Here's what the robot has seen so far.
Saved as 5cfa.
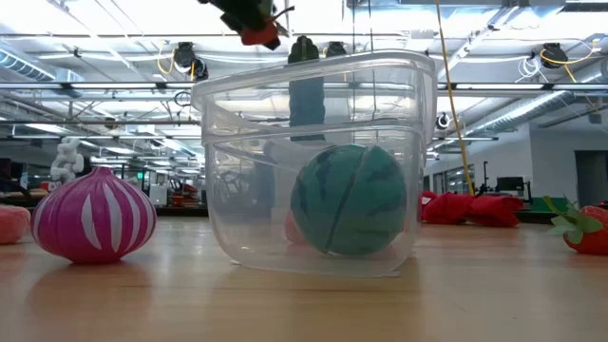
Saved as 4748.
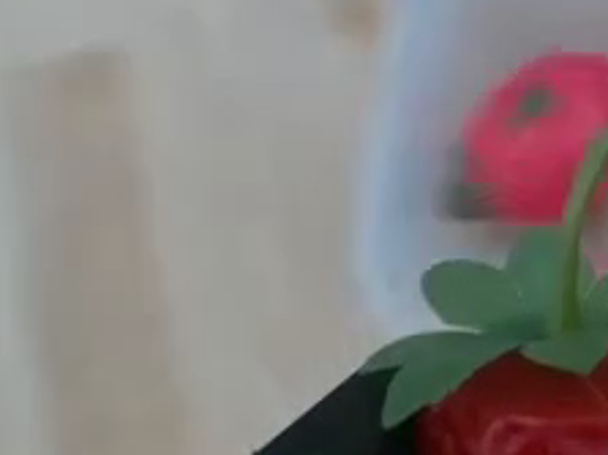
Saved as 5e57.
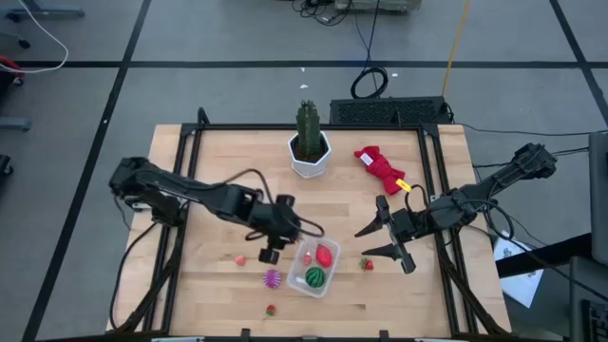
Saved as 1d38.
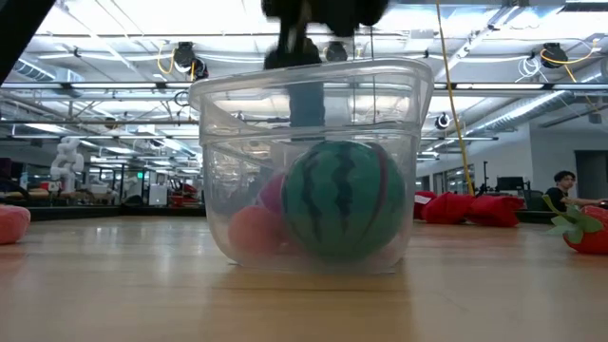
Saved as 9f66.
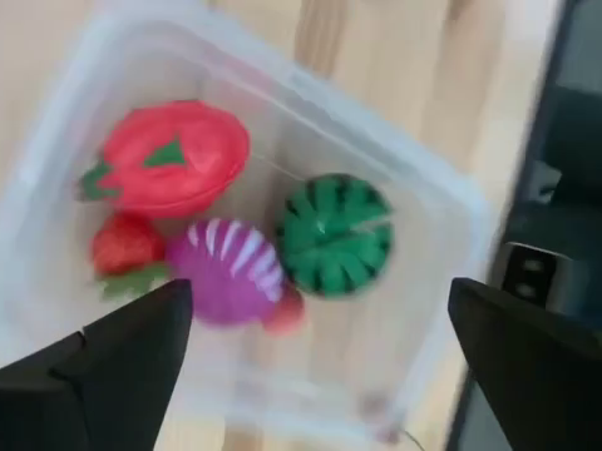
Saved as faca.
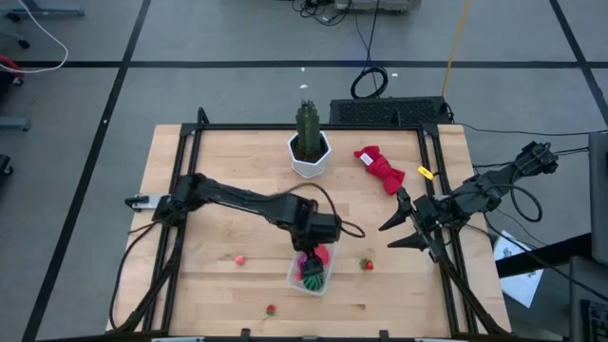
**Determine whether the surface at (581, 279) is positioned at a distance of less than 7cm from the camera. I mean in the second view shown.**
no

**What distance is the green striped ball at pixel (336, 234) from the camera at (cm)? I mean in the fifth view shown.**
approximately 18.8cm

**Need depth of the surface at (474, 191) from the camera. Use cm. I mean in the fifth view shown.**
approximately 28.8cm

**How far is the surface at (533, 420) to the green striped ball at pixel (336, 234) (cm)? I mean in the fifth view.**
approximately 11.9cm

